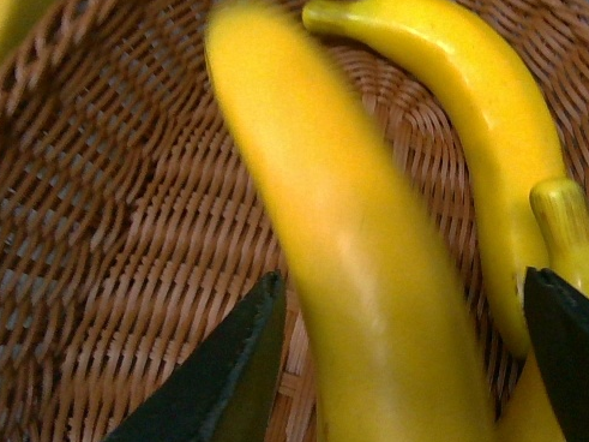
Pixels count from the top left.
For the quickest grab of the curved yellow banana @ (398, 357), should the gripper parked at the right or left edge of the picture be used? right
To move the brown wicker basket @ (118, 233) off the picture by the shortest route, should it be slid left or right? left
